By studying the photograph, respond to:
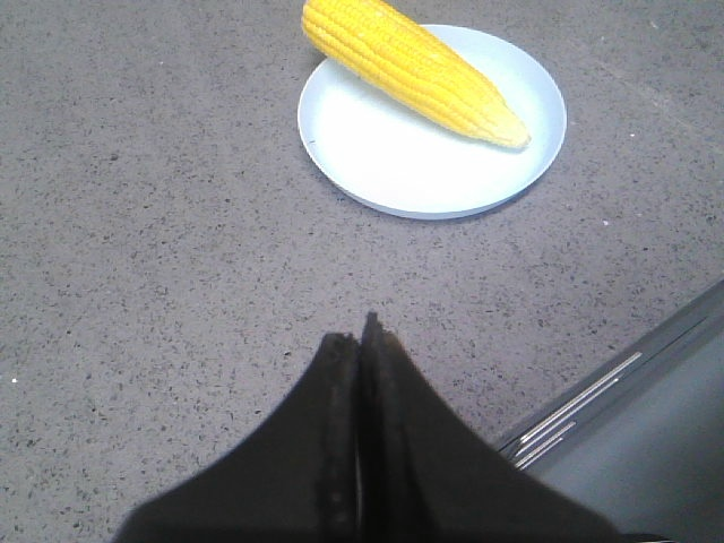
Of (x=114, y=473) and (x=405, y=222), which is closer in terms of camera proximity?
(x=114, y=473)

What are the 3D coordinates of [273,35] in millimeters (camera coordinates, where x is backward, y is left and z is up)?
(-468, 75, 177)

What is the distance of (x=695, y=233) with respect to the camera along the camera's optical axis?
340 millimetres

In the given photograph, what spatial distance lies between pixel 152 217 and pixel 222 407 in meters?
0.14

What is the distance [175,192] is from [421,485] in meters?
0.34

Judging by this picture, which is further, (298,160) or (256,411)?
(298,160)

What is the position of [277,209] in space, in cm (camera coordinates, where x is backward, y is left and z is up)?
(-36.4, 5.6, 2.4)

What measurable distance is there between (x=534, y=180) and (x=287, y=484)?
31.4cm

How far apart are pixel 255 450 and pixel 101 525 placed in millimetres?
244

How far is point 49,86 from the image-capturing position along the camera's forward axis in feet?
1.45

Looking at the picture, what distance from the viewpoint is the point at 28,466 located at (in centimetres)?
28.0

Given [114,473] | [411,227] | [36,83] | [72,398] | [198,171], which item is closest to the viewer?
[114,473]

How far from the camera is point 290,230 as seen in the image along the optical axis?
35.4 centimetres

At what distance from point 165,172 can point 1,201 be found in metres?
0.11

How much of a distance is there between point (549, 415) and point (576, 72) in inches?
10.57

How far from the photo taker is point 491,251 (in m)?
0.34

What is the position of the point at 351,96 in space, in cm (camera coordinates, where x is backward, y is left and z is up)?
(-41.3, 0.9, 11.1)

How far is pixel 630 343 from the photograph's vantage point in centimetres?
30.4

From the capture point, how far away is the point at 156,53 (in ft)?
1.51

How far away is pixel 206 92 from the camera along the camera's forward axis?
16.97 inches

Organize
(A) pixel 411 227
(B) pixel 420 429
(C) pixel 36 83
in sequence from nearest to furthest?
(B) pixel 420 429 → (A) pixel 411 227 → (C) pixel 36 83

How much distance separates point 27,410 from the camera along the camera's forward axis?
296 millimetres
